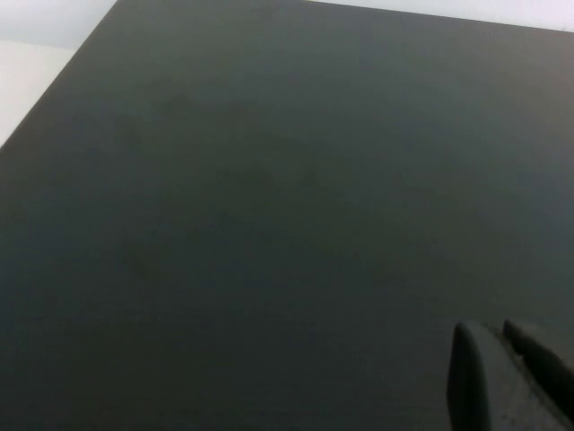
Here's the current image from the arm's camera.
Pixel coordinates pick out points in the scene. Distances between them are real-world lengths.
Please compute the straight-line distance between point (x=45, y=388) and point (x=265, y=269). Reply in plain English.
That's roughly 103mm.
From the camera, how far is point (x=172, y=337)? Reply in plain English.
I'd estimate 224mm.
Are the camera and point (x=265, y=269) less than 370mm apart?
yes
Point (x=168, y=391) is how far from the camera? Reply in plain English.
Roughly 205mm from the viewpoint.
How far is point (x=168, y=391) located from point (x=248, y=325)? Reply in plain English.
Somewhere around 43mm.
